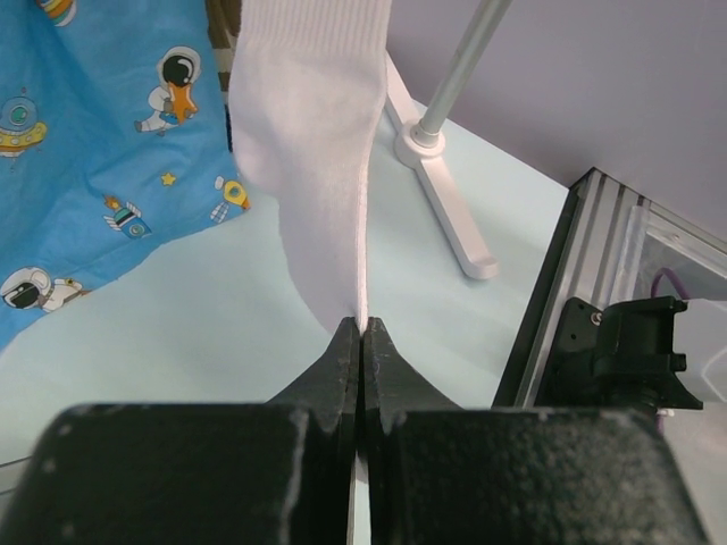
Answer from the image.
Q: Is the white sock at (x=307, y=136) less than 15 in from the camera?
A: Yes.
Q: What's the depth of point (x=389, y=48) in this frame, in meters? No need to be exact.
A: 0.60 m.
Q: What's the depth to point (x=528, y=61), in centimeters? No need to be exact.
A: 53 cm.
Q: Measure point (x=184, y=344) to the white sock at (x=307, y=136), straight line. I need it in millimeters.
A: 278 mm.
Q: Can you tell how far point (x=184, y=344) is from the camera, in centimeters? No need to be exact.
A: 39 cm.
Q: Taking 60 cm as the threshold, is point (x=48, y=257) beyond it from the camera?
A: No.
